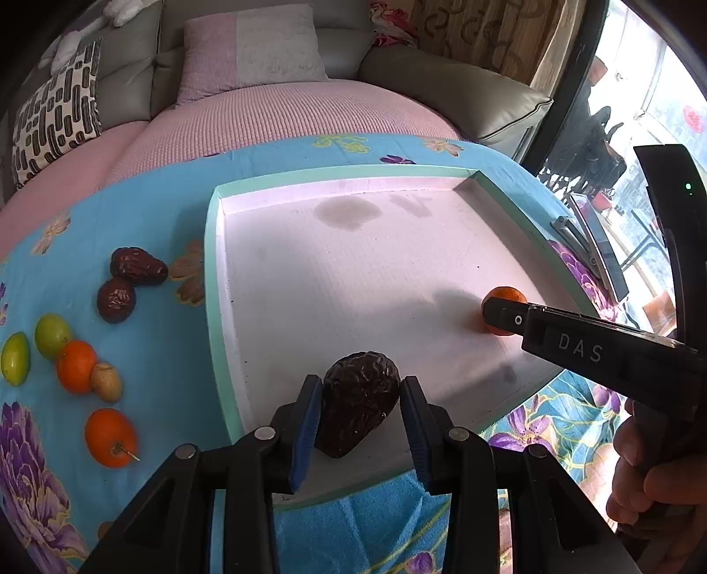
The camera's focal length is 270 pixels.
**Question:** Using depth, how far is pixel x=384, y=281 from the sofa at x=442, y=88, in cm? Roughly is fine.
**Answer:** 63 centimetres

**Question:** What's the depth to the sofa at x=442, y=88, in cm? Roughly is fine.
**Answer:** 48 centimetres

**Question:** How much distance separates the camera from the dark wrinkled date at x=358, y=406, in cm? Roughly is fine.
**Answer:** 12 centimetres

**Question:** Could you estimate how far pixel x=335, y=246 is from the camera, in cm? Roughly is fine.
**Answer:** 21 centimetres

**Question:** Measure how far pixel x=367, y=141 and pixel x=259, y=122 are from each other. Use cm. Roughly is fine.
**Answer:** 19 centimetres

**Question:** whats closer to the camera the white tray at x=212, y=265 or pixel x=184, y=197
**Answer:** The white tray at x=212, y=265

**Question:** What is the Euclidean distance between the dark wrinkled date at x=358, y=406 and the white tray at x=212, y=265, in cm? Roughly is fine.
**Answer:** 12 centimetres

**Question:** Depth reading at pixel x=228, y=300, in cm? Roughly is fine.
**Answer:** 17 centimetres

